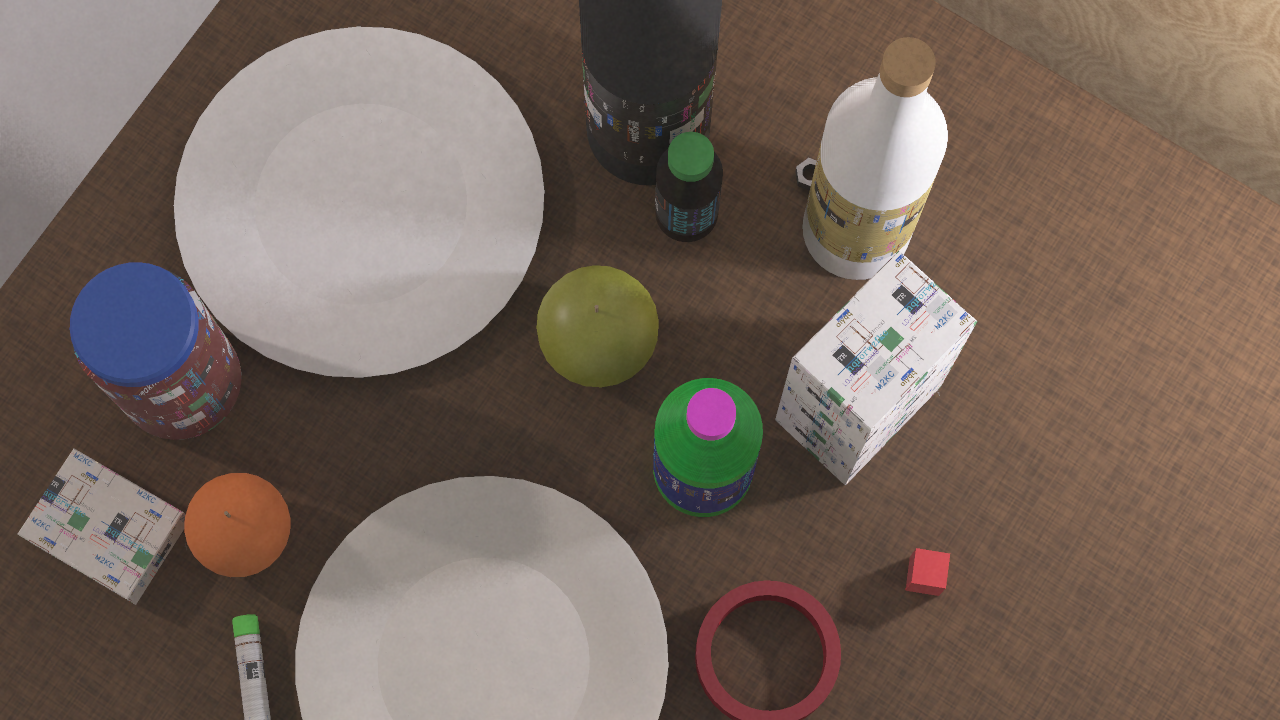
ok so the spot at x=1150, y=63 and the bottle at x=706, y=446, which one is further away from the camera in this shot
spot at x=1150, y=63
What's the range from the camera to the jar at x=155, y=350 (meters)? Number only.
1.34
What's the as-the-crow-flies distance from the spot at x=446, y=582 to the jar at x=155, y=350 (meters)? Number only.
0.26
Find the depth of the block at x=927, y=572. Give it in meters. Number only.
1.43
Tell me the distance from the viewpoint to the spot at x=694, y=384. Give it in meters. Number only.
1.37
Work out how far the spot at x=820, y=615 is from the camera's viewpoint. Give it in meters. Number only.
1.43
What's the straight distance from the bottle at x=706, y=446 over to the block at x=927, y=572 (meters)? Number only.
0.19
